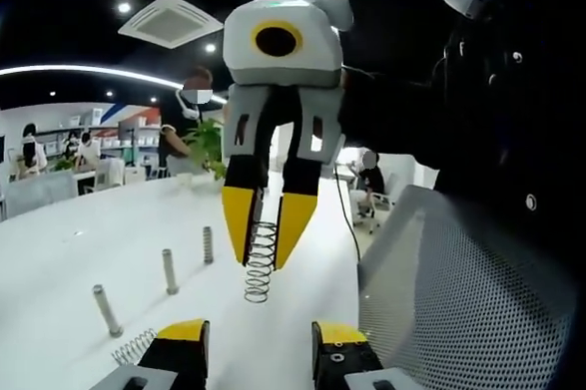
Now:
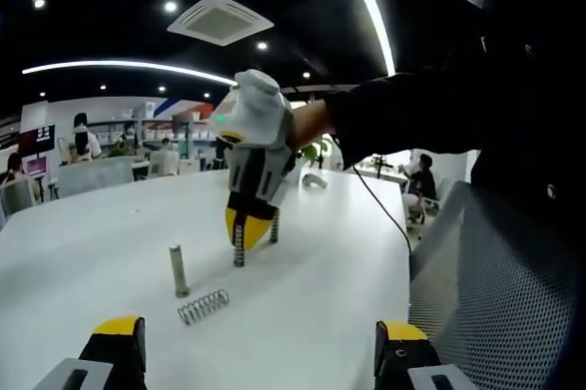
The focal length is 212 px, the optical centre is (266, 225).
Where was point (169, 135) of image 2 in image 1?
[115, 142]
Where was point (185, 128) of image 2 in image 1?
[130, 134]
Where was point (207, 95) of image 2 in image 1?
[153, 99]
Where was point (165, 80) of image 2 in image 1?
[113, 84]
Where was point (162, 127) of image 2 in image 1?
[108, 134]
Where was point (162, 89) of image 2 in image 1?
[109, 94]
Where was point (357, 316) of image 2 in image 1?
[303, 344]
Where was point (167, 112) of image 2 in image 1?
[113, 118]
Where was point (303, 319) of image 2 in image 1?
[243, 354]
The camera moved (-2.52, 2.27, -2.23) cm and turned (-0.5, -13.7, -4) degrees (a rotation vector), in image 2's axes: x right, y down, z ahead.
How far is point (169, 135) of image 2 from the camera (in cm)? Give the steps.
Match in image 1: (115, 142)
Lens distortion: too large to triangulate
Estimated depth ≈ 391.7 cm
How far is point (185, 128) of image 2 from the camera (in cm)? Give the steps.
Match in image 1: (130, 134)
Lens distortion: too large to triangulate
Estimated depth ≈ 396.5 cm
